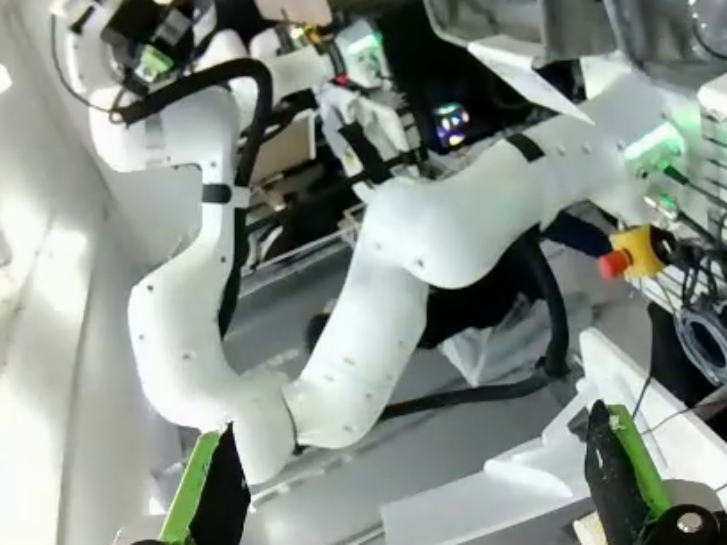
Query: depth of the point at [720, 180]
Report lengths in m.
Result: about 0.595 m
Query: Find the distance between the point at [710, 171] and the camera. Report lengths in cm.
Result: about 60.5 cm
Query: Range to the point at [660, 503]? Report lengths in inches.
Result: about 4.1 in
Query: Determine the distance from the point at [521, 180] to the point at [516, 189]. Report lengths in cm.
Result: about 1.2 cm
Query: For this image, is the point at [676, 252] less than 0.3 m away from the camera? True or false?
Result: false
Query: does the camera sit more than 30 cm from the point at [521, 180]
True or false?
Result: true
